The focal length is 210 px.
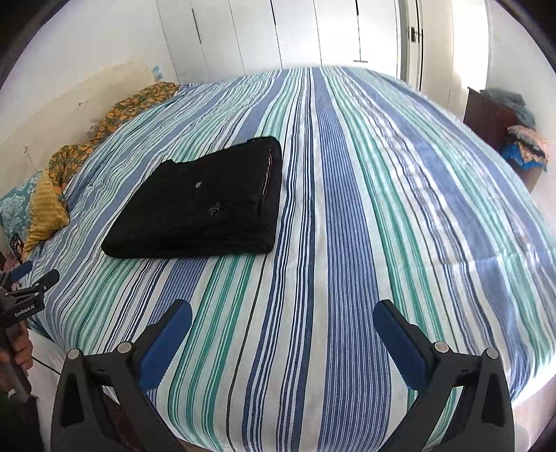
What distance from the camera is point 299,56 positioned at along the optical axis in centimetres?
150.5

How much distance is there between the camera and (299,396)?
13.4cm

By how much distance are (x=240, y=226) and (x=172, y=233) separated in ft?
0.313

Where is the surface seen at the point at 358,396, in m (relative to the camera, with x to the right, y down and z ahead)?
(0.060, 0.123, 0.125)

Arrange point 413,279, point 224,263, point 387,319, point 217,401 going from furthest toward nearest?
point 224,263
point 413,279
point 217,401
point 387,319

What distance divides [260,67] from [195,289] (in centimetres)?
228.1

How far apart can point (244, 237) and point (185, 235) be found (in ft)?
0.250

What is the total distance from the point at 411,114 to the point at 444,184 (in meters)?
0.358

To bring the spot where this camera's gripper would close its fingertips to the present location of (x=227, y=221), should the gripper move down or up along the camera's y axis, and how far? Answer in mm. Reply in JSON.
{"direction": "up", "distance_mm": 55}

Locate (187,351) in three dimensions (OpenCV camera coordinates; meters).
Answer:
(-0.089, 0.107, 0.168)

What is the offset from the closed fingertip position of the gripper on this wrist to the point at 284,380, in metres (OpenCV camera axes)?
(0.002, 0.078, 0.016)

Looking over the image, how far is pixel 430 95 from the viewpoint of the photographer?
1.703 meters

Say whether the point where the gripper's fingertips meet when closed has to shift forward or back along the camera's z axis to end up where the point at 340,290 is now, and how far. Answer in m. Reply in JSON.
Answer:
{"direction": "forward", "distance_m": 0.071}

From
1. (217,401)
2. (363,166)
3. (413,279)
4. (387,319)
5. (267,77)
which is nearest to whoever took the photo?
(387,319)

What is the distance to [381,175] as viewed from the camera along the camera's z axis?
312 mm

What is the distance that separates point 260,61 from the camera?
157.6 centimetres

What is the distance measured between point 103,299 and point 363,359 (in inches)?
13.45

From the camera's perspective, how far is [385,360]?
0.467ft

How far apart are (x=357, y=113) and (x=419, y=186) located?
32.1 cm

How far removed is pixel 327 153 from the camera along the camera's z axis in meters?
0.367

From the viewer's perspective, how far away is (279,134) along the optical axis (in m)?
0.439

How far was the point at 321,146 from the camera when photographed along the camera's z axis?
15.10 inches

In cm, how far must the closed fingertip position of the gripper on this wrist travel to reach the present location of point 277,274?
9.3

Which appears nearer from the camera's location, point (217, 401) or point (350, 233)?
point (217, 401)

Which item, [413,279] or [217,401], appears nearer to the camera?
[217,401]

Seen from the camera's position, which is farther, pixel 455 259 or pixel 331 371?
pixel 455 259

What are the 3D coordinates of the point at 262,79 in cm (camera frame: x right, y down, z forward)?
(-10.9, -92.9, 99.2)
